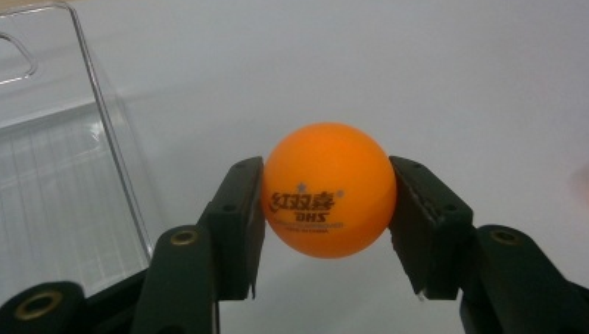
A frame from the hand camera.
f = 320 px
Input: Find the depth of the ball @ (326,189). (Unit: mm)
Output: 69 mm from the camera.
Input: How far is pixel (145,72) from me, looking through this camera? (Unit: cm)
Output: 24.8 cm, roughly.
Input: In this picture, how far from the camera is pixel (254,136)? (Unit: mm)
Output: Close to 236 mm.
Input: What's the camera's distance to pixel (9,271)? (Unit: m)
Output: About 0.179 m.
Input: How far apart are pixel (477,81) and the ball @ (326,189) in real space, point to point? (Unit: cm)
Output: Best guess: 28.7 cm.
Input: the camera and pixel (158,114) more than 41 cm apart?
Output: No.
